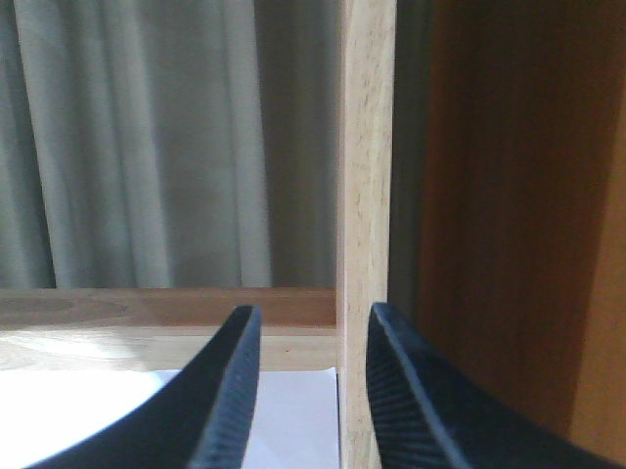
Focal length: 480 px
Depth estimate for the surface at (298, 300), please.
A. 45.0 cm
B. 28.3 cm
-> A.
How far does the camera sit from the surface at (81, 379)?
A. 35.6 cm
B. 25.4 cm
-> A.
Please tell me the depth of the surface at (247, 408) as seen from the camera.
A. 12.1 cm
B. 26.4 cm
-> A.
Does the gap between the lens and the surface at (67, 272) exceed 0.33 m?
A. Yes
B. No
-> A.
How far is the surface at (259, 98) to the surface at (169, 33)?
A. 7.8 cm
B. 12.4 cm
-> B.
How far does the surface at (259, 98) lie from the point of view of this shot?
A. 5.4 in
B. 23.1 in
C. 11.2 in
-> B.
